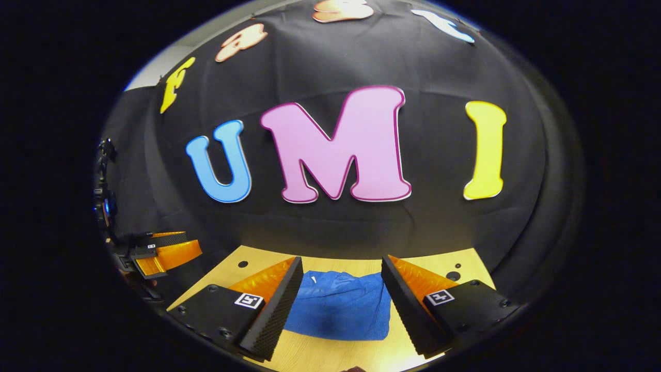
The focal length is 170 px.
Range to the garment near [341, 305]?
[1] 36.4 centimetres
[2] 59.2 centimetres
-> [1] 36.4 centimetres
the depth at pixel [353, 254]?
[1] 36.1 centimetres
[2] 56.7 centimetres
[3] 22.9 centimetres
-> [2] 56.7 centimetres
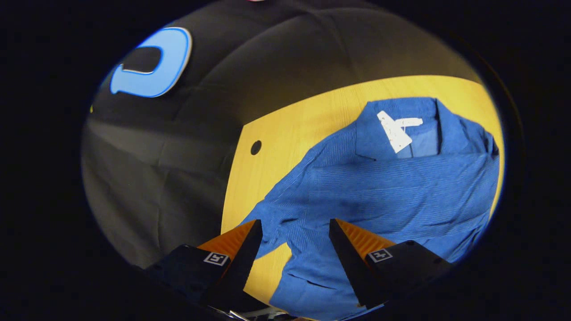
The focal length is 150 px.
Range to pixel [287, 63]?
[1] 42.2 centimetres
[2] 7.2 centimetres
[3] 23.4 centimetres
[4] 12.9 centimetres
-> [3] 23.4 centimetres
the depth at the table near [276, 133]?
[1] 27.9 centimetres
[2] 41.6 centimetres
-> [2] 41.6 centimetres
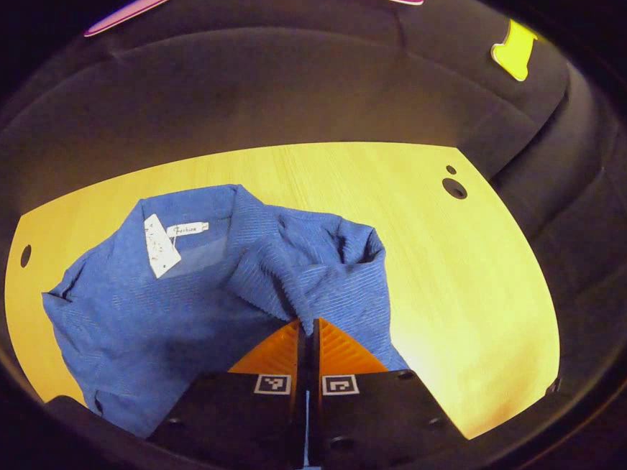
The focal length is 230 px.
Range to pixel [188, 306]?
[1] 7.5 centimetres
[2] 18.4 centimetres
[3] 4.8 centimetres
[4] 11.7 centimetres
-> [2] 18.4 centimetres
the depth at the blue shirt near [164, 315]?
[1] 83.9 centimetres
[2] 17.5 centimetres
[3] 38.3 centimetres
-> [2] 17.5 centimetres
